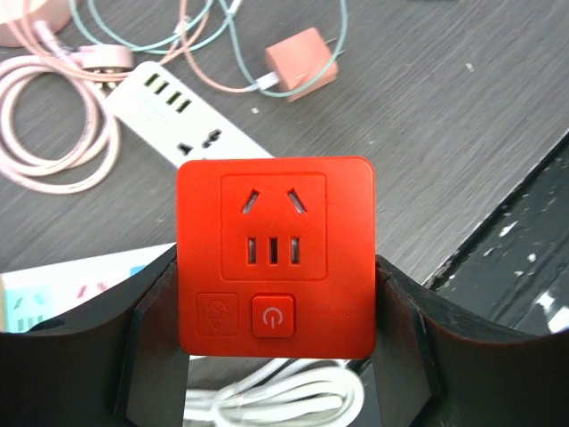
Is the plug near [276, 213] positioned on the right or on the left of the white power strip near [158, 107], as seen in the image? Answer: right
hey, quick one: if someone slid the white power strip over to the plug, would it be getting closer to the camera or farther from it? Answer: closer
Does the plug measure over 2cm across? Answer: Yes.
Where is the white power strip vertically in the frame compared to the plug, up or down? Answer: up
